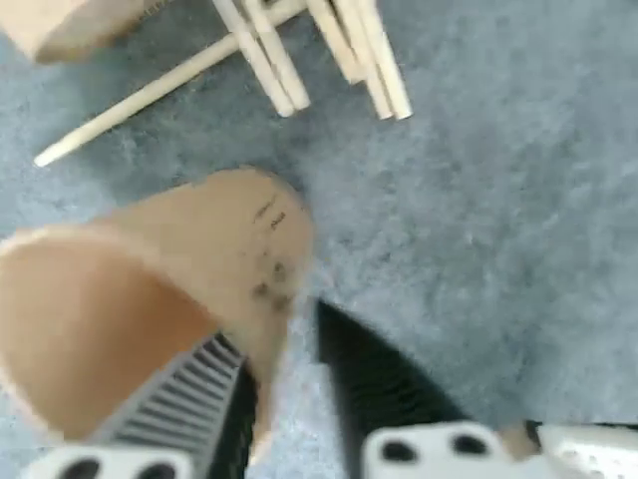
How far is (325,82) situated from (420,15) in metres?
0.036

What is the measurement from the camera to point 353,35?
0.142 metres

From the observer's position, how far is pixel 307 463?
216 mm

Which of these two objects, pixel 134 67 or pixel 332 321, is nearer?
pixel 332 321

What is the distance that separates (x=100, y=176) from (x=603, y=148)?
0.595ft

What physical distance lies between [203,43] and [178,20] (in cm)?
1.0

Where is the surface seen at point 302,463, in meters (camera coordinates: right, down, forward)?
(-0.007, 0.106, 0.216)

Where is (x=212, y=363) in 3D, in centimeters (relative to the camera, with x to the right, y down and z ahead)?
(-2.3, 2.7, 10.0)

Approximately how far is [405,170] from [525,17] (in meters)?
0.060

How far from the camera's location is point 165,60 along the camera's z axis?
15.3 cm

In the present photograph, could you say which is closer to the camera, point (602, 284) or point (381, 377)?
point (381, 377)

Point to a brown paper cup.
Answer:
(150, 290)

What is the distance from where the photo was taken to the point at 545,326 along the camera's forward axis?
0.183 meters

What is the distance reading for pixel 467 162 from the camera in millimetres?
161

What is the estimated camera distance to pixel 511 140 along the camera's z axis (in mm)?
157

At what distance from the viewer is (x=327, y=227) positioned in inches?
6.77

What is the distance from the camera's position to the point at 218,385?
93 millimetres

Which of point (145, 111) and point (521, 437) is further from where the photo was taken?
point (521, 437)
